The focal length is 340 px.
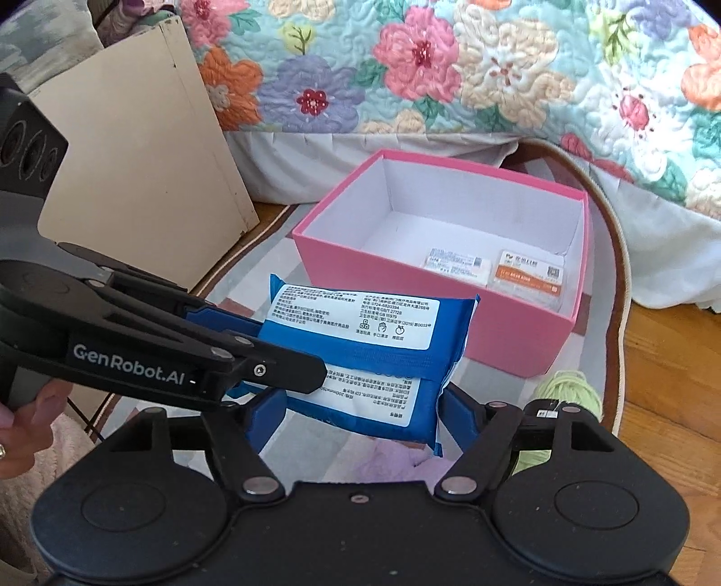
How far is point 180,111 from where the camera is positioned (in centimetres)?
35.1

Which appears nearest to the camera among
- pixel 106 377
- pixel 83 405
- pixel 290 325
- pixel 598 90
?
pixel 106 377

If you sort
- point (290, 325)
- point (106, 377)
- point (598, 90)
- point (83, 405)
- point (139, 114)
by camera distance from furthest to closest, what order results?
point (83, 405) > point (139, 114) > point (598, 90) > point (290, 325) > point (106, 377)

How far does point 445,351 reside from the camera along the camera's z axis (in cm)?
13.8

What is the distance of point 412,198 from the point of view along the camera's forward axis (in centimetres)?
47.2

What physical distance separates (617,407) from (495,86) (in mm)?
389

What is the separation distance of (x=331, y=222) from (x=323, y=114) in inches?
8.29

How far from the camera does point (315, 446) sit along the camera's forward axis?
0.309m

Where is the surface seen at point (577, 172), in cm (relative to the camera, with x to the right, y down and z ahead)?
(26.9, -17.2, 32.4)

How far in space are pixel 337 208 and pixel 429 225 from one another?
0.154 meters

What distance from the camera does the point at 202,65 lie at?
1.279 ft

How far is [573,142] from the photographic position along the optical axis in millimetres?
302

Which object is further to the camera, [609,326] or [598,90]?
[609,326]

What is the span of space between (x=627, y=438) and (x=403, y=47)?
0.572 metres

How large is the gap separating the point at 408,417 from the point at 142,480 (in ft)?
0.333

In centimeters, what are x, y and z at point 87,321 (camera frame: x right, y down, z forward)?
(-6.9, 0.2, 6.4)

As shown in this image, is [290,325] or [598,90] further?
[598,90]

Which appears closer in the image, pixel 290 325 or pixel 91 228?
pixel 290 325

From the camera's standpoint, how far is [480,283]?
36.9 cm

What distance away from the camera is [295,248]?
49.7 centimetres

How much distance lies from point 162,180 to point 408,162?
0.339 m

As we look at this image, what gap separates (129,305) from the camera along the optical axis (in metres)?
0.095

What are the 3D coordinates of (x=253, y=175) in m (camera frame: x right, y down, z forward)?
(-0.191, -0.246, 0.547)
